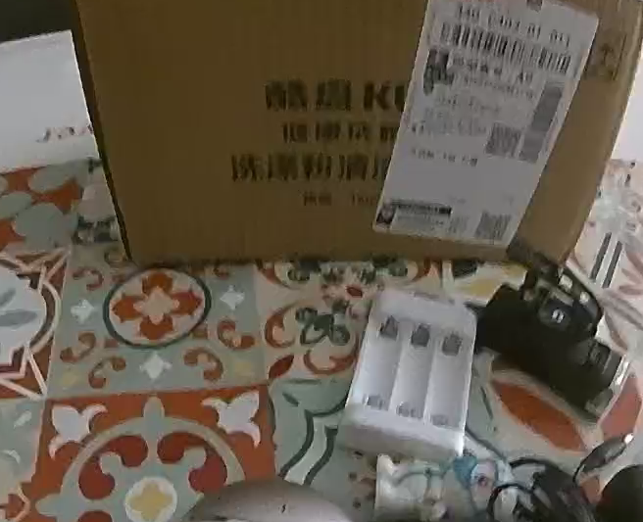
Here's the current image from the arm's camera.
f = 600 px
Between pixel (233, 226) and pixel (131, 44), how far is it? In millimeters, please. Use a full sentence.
A string stretched from pixel (131, 44) to pixel (233, 226) would measure 98 millimeters.
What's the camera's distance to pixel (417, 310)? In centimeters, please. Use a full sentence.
The distance from the camera to pixel (417, 310) is 25.8 centimeters.
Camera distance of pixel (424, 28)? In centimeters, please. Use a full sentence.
The camera is separated from pixel (424, 28) by 21.9 centimeters.
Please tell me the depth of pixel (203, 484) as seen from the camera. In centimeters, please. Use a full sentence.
From the lens, pixel (203, 484) is about 20.4 centimeters away.
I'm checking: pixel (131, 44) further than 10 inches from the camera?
No
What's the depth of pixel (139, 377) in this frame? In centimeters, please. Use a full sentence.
The z-distance from the camera to pixel (139, 377) is 23.8 centimeters.
